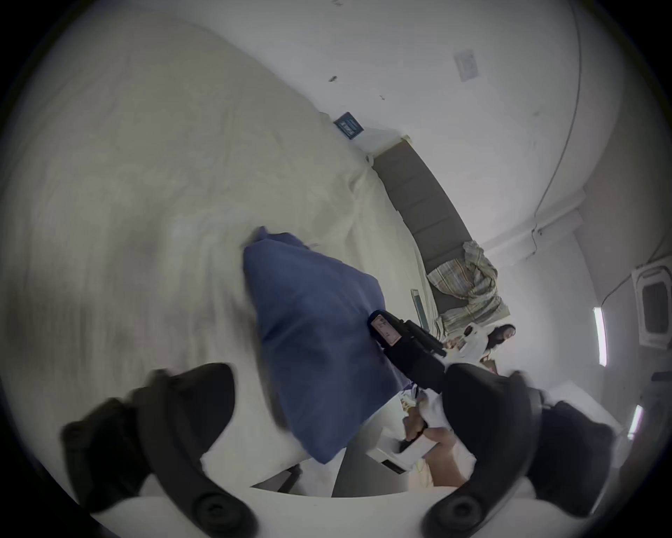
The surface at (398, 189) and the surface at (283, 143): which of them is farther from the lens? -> The surface at (398, 189)
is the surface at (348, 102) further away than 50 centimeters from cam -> Yes
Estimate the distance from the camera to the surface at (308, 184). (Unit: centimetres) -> 33.8 centimeters
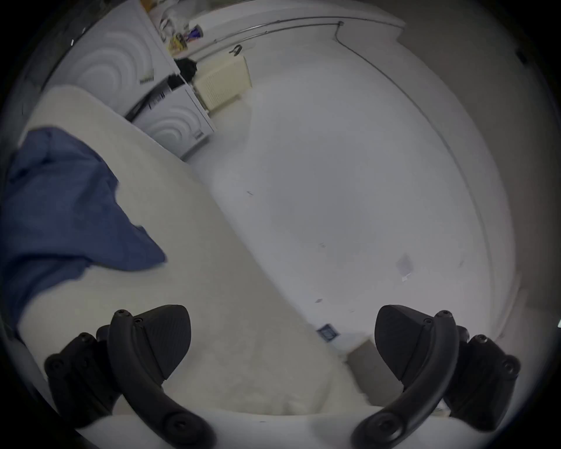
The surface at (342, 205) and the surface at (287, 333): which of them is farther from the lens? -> The surface at (342, 205)
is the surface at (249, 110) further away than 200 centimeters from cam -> No
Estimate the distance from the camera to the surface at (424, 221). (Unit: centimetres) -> 115.3 centimeters
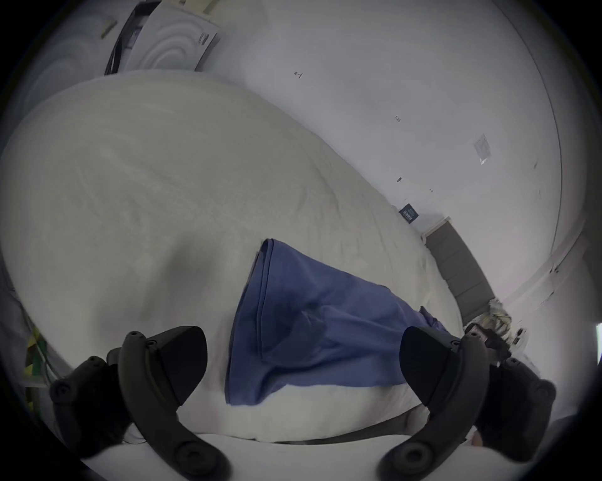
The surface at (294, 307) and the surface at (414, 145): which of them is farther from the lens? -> The surface at (414, 145)
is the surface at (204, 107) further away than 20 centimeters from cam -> Yes
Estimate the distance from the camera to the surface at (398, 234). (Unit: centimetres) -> 71.9 centimeters
